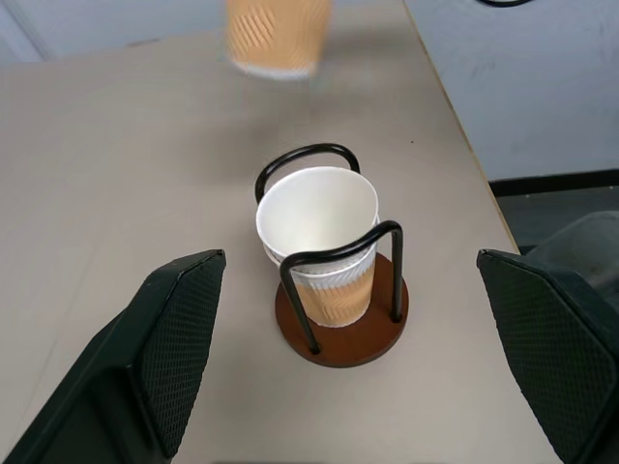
Give the depth of the point at (271,369) relative to the camera. (in meters)

About 0.274 meters.

From the camera's point of view, which is nearer: the point at (14,18) or the point at (573,234)?

The point at (573,234), by the look of it.

I'd like to know the distance between the point at (346,336) and the point at (582,260). (in meters)

Roughly 0.322 meters in a straight line.

What's the camera depth reading for the point at (346,336)? (in meters)

The camera is 0.275 meters from the point at (346,336).

What distance separates the point at (592,36) from the camera? (in meters)

Depth: 0.827 meters.

From this vantage point, how far off is the point at (611,230)? (in meters)

The point at (611,230) sits about 0.405 meters away.

Could you work out the distance between the point at (573,234) and the point at (611,230)? (in meters)

Looks like 0.042 meters.

what depth is the point at (582,260) at
(in meters)

Around 0.425 meters.

